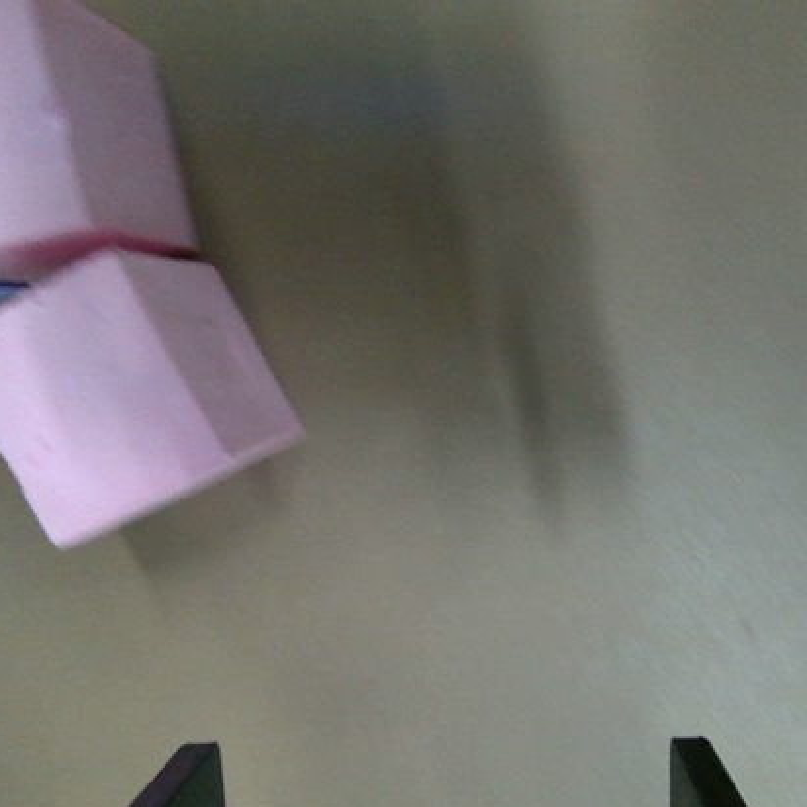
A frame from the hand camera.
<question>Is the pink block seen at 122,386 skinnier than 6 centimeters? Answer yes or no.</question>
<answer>No.</answer>
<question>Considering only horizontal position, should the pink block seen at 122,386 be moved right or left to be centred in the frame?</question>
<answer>Right.</answer>
